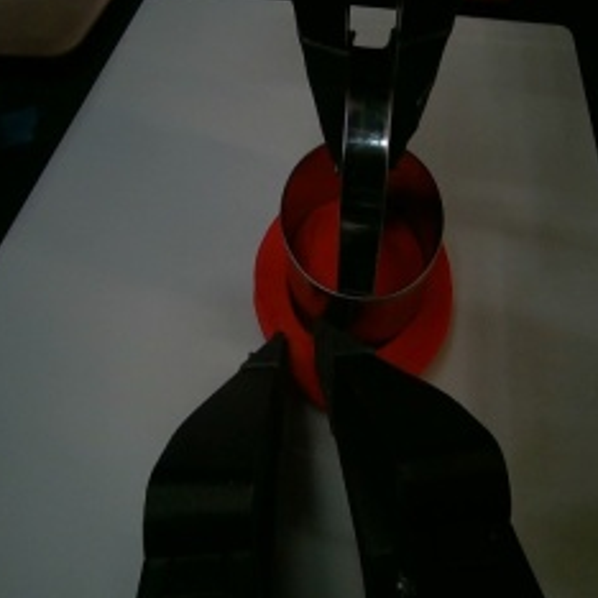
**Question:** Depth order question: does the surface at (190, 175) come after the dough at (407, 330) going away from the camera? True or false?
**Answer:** True

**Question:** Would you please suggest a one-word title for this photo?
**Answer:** Gripping

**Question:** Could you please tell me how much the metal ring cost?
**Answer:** I'm sorry, but the photo doesn't show what the metal ring cost, so I can't tell.

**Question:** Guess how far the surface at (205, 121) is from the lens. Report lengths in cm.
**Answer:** 21 cm

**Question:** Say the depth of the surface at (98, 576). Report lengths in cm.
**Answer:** 13 cm

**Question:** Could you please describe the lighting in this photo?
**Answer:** The lighting is quite dim, leaving much of the scene dark.

